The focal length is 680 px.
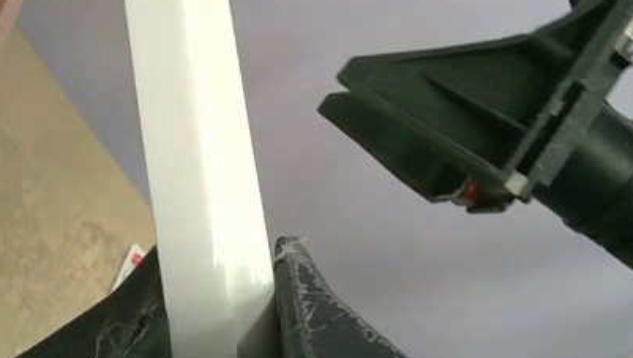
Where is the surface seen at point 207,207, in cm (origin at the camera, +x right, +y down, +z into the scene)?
(-1.7, 0.4, 10.5)

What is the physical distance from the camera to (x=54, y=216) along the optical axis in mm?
598

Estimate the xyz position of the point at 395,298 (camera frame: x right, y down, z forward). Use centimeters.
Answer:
(8.7, 13.4, 78.5)

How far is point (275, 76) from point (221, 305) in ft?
1.887

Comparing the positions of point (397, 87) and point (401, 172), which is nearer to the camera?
point (397, 87)

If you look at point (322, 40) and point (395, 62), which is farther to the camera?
point (322, 40)

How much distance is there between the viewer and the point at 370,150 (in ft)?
1.228

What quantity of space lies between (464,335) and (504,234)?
14.3 cm

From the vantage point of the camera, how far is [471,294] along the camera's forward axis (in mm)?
769

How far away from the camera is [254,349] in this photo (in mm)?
85

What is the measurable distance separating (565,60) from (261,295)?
0.734 ft

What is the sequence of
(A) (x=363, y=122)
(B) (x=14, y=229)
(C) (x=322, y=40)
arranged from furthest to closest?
(C) (x=322, y=40)
(B) (x=14, y=229)
(A) (x=363, y=122)

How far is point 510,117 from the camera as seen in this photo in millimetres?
291

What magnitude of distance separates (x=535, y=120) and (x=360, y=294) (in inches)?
20.79

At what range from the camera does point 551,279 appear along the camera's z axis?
29.50 inches

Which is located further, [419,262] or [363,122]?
[419,262]

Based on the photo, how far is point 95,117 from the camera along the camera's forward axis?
71.4 centimetres

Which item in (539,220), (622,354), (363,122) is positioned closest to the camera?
(363,122)

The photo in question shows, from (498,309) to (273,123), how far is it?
32.7 cm

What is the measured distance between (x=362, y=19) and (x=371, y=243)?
251mm

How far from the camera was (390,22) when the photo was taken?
2.036 ft

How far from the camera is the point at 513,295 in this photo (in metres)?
0.764

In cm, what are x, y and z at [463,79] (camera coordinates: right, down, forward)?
(6.2, -4.3, 29.2)
